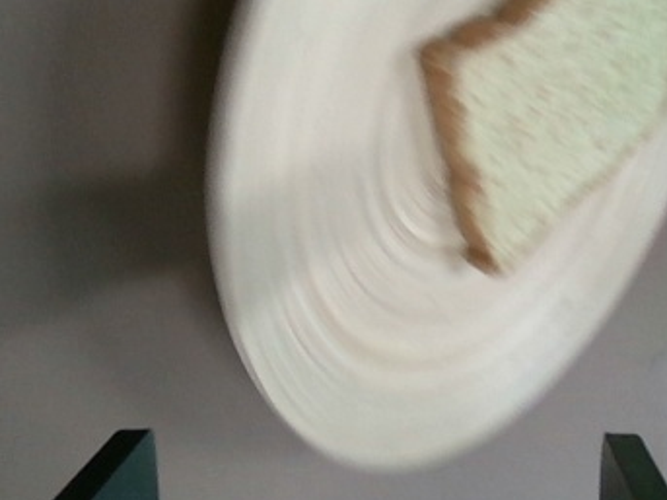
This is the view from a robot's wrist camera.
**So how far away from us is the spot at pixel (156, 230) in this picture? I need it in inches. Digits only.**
10.1

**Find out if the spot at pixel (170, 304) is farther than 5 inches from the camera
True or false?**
true

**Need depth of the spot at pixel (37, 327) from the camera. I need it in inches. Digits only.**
9.5

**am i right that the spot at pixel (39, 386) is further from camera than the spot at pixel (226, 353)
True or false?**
false

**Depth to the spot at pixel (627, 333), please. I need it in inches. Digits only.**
22.0

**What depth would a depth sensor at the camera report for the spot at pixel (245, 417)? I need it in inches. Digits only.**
12.5

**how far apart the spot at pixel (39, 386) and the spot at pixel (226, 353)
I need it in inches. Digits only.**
2.8

